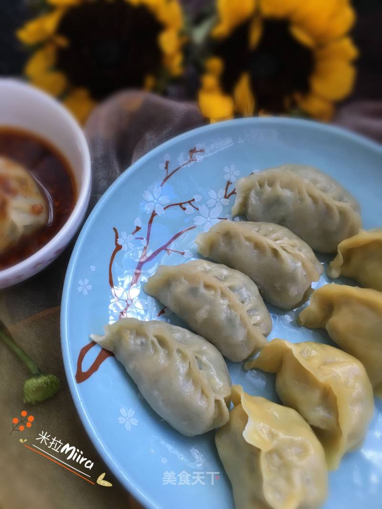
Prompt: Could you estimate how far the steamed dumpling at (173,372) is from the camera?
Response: 332 mm

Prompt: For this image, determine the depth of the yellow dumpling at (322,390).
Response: 336 mm

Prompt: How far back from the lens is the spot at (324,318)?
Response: 364 mm

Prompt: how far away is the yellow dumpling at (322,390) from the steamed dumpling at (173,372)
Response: 79 mm

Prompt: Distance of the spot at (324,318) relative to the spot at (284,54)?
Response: 160 mm

